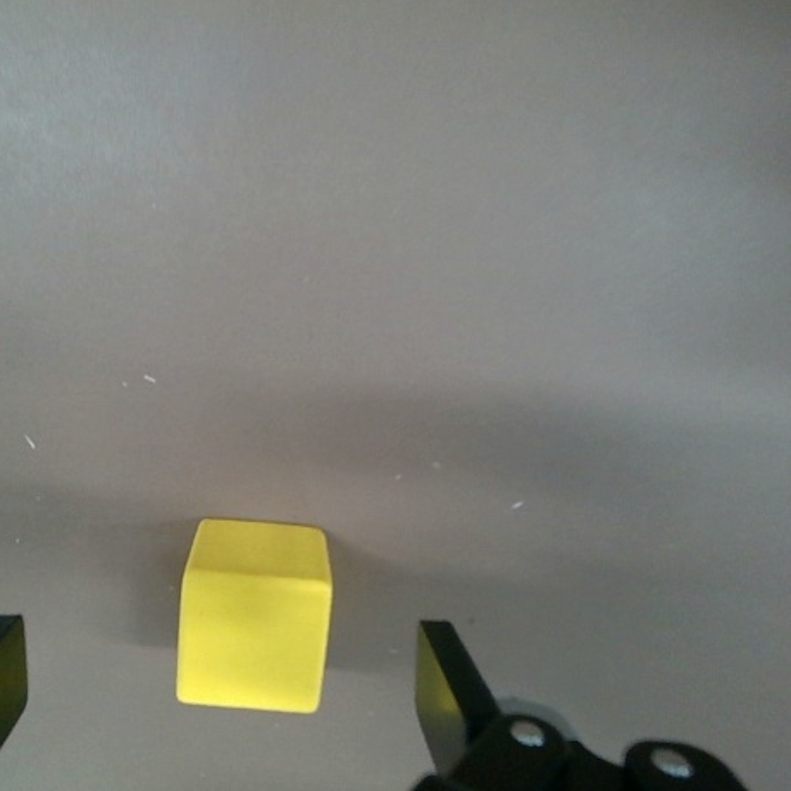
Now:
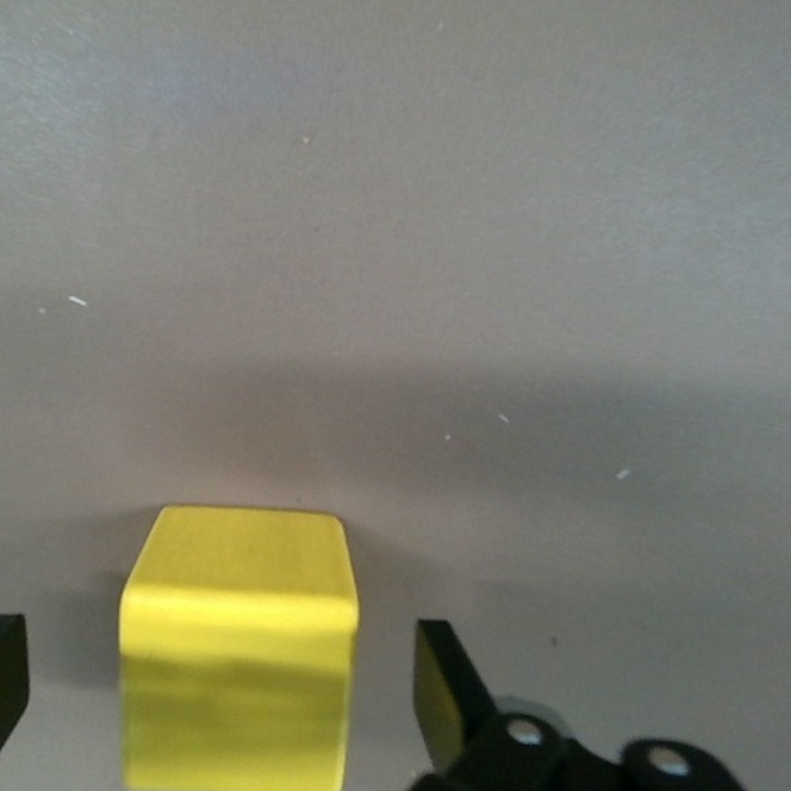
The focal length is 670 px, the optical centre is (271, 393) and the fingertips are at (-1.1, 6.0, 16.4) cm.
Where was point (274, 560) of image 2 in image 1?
[279, 557]
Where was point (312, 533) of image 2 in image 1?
[304, 540]
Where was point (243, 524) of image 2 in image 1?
[257, 532]
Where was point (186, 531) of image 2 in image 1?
[220, 536]
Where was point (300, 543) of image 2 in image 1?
[295, 546]
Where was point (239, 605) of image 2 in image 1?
[256, 584]
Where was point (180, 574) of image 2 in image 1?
[219, 563]
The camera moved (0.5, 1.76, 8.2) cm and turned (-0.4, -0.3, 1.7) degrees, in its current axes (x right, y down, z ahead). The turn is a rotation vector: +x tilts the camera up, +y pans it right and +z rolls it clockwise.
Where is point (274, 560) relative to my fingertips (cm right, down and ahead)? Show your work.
In image 1: (279, 557)
Lens distortion: small
Without the rotation = (279, 557) rotated by (0.4, 0.3, -1.7) degrees = (287, 552)
Parallax in x = 287 − 274 = 13 px
Pixels from centre = 287 − 271 = 16 px
Depth = (focal length × move right − pixels from centre × move ahead) / parallax = (670 × 0.5 − 16 × 8.2) / 13 = (335 − 131.2) / 13 = 203.8 / 13 = 15.7 cm
Right of the camera = (x − centre x) × depth / focal length = (274 − 271) × 15.7 / 670 = 0.1 cm
Down from the camera = (y − centre y) × depth / focal length = (560 − 393) × 15.7 / 670 = 3.9 cm
From the fingertips = (right, down, depth) − fingertips = (0.1, 3.9, 15.7) − (-1.1, 6.0, 16.4) = (1.2, -2.1, -0.7) cm
Between the fingers? no
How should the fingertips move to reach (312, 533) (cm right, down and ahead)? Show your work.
In image 1: (304, 540)
Lens distortion: small
Without the rotation = (304, 540) rotated by (0.4, 0.3, -1.7) degrees = (312, 534)
Parallax in y = 534 − 533 = 1 px, too small to triangulate
Estimated depth ≈ 17.3 cm
Right of the camera = (x − centre x) × depth / focal length = (312 − 271) × 17.3 / 670 = 1.1 cm
Down from the camera = (y − centre y) × depth / focal length = (533 − 393) × 17.3 / 670 = 3.6 cm
From the fingertips = (right, down, depth) − fingertips = (1.1, 3.6, 17.3) − (-1.1, 6.0, 16.4) = (2.2, -2.4, 0.9) cm
Between the fingers? no
